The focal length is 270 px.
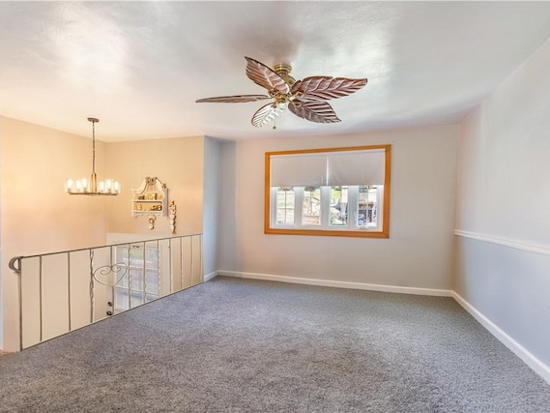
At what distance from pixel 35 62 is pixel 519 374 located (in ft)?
14.2

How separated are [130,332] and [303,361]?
1646 mm

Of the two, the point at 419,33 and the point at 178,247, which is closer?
the point at 419,33

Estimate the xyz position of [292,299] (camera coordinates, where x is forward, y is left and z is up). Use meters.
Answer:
(3.59, -0.22, -1.22)

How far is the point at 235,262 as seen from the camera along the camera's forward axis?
4.68m

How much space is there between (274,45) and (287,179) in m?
2.62

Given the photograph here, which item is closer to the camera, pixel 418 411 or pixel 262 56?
pixel 418 411

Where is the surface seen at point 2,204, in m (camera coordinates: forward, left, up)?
(3.36, 3.46, 0.02)

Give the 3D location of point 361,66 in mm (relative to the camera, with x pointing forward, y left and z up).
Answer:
(2173, -681, 1103)

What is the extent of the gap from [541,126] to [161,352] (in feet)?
11.0

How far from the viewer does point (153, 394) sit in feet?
5.66

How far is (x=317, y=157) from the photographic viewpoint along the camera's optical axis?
4288 millimetres

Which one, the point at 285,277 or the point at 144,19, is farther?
the point at 285,277

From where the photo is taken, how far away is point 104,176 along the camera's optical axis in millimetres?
4885

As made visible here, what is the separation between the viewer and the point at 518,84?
90.0 inches

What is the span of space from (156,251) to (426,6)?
4702 millimetres

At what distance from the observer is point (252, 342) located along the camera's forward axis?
241cm

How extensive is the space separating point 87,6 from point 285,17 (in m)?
1.11

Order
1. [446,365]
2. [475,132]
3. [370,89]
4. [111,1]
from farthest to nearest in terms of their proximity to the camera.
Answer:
[475,132]
[370,89]
[446,365]
[111,1]

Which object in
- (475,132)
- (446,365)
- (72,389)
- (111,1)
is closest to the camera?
(111,1)

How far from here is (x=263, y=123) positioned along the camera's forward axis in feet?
8.12

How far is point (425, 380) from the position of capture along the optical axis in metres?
1.94

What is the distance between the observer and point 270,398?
172cm
